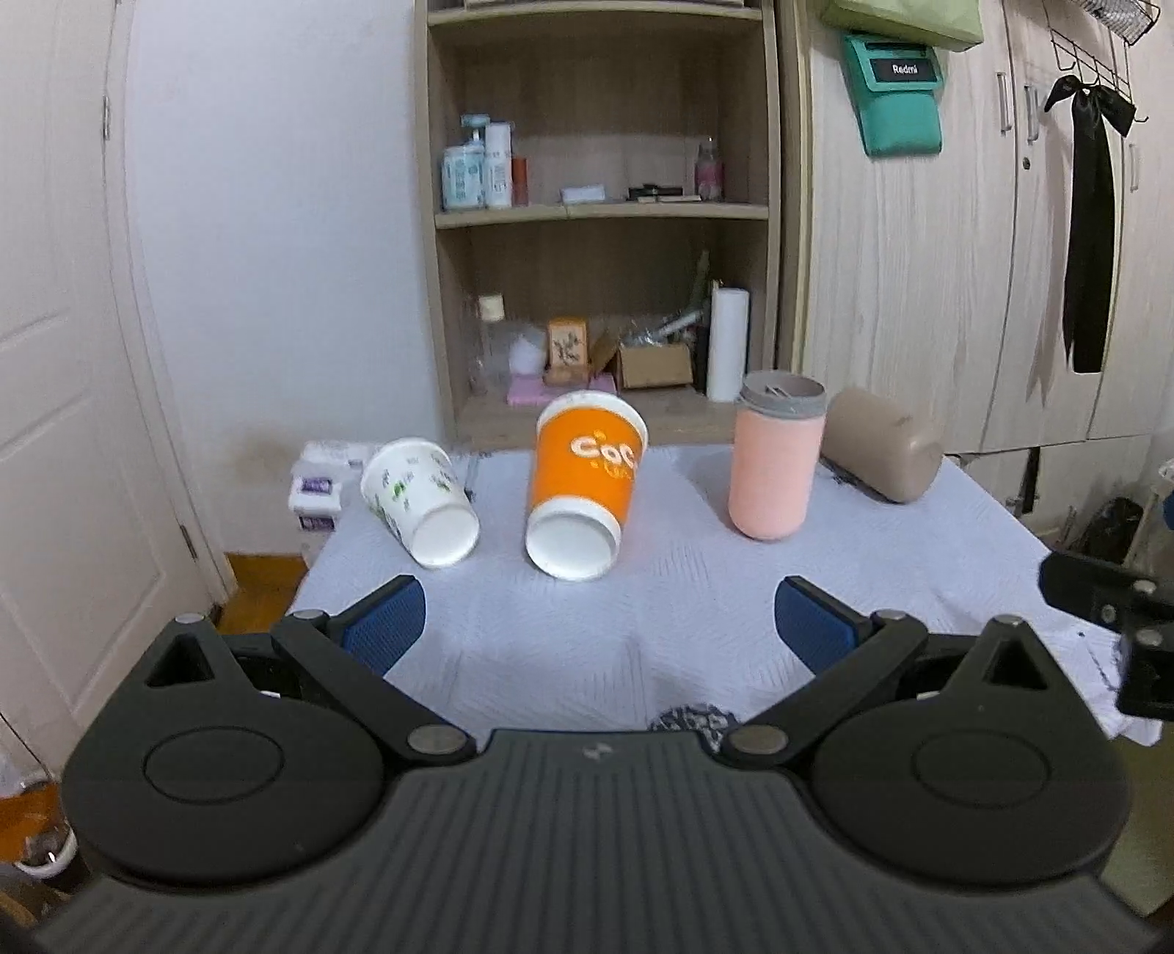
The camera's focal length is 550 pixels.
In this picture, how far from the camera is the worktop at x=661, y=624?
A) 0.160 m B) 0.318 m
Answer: B) 0.318 m
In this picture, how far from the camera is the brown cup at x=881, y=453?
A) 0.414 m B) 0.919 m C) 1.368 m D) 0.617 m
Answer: A) 0.414 m
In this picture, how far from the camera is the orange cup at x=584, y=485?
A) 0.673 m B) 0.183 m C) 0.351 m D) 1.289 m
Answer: C) 0.351 m
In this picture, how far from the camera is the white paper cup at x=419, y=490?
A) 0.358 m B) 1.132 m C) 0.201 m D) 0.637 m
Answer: A) 0.358 m
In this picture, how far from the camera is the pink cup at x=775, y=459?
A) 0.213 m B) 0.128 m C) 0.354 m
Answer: C) 0.354 m
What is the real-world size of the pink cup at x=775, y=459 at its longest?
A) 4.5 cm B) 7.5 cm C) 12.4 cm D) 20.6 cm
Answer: C) 12.4 cm
